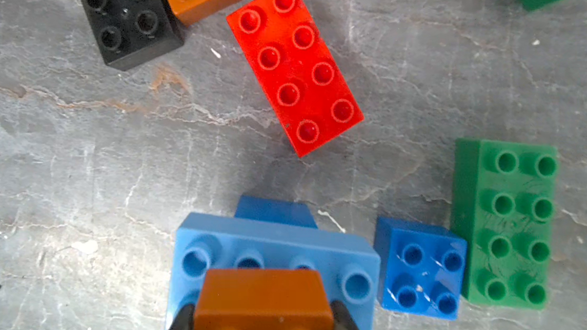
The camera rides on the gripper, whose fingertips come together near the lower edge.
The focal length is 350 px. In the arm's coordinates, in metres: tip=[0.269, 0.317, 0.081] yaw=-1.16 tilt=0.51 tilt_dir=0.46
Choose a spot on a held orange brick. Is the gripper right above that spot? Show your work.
Held orange brick: pixel (262, 296)
Where the gripper would land: (263, 319)
Error right in the picture ~ 0.000 m
Error up in the picture ~ 0.010 m
Picture right, in the arm's axes = (cos(yaw), sin(yaw)) = (cos(-1.16), sin(-1.16)) = (0.399, -0.917)
Picture up, in the arm's axes = (-sin(yaw), cos(yaw)) = (0.917, 0.399)
Move = error right * picture right + error up * picture up = 0.000 * (0.399, -0.917) + 0.010 * (0.917, 0.399) = (0.009, 0.004) m
Target = tip + move = (0.269, 0.317) + (0.009, 0.004) = (0.278, 0.321) m
Length of the move = sqrt(0.009**2 + 0.004**2) = 0.010 m
Lined up (within 0.02 m)? 0.010 < 0.02, so yes
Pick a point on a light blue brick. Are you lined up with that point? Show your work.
Light blue brick: pixel (358, 267)
Where the gripper would land: (263, 319)
Error right in the picture ~ 0.029 m
Error up in the picture ~ 0.008 m
Picture right, in the arm's axes = (cos(yaw), sin(yaw)) = (cos(-1.16), sin(-1.16)) = (0.399, -0.917)
Picture up, in the arm's axes = (-sin(yaw), cos(yaw)) = (0.917, 0.399)
Move = error right * picture right + error up * picture up = 0.029 * (0.399, -0.917) + 0.008 * (0.917, 0.399) = (0.019, -0.023) m
Target = tip + move = (0.269, 0.317) + (0.019, -0.023) = (0.288, 0.294) m
Length of the move = sqrt(0.019**2 + (-0.023)**2) = 0.030 m
Lined up (within 0.02 m)? 0.030 >= 0.02, so no
